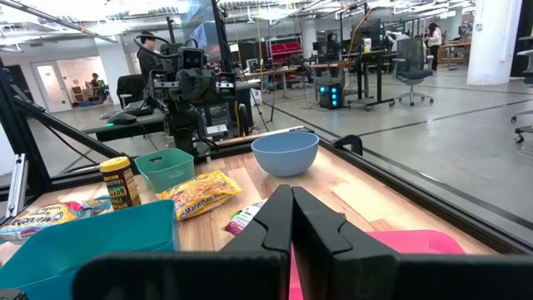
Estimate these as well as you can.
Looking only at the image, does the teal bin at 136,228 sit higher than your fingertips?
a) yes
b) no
b)
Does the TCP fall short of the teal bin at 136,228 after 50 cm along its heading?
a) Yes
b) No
b)
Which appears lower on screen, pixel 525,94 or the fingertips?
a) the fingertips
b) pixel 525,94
a)
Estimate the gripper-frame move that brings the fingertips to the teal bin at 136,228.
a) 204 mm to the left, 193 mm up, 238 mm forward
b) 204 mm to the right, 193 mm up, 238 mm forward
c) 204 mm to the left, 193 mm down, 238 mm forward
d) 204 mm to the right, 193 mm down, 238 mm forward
c)
